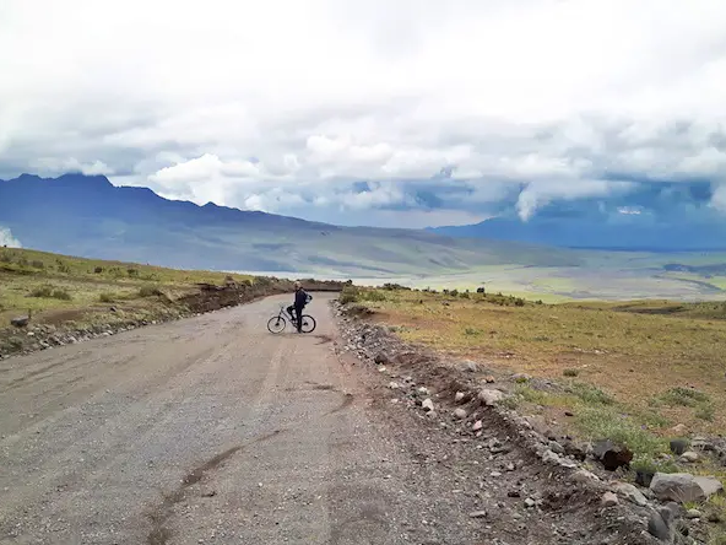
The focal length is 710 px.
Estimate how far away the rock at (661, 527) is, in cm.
796.9
